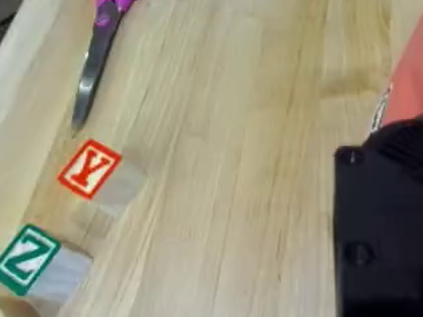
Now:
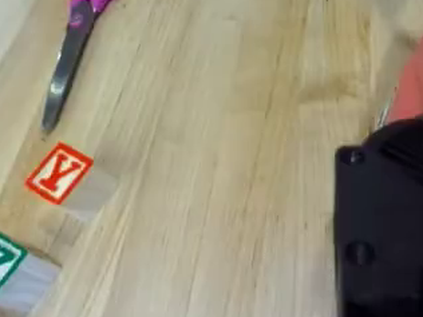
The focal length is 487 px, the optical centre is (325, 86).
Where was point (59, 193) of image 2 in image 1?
[90, 188]
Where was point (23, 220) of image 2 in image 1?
[56, 214]
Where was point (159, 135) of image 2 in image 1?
[184, 131]
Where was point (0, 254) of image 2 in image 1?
[35, 247]
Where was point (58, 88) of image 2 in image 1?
[86, 87]
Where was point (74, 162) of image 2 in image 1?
[103, 158]
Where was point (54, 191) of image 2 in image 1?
[85, 186]
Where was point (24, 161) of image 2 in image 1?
[56, 157]
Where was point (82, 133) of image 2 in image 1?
[110, 129]
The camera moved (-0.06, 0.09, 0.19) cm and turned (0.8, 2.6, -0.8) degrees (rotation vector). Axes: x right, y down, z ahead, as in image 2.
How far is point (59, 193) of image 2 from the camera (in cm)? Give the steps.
In image 1: (90, 188)
Lens distortion: small
Without the rotation = (90, 188) rotated by (-0.8, -2.6, 0.8) degrees = (60, 194)
Disparity in x = 60 - 59 = 1 px, too small to triangulate
Depth ≈ 26.5 cm
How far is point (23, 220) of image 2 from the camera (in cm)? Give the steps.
In image 1: (56, 214)
Lens distortion: small
Without the rotation = (56, 214) rotated by (-0.8, -2.6, 0.8) degrees = (23, 221)
Disparity in y = 221 - 220 = 1 px, too small to triangulate
Depth ≈ 29.4 cm
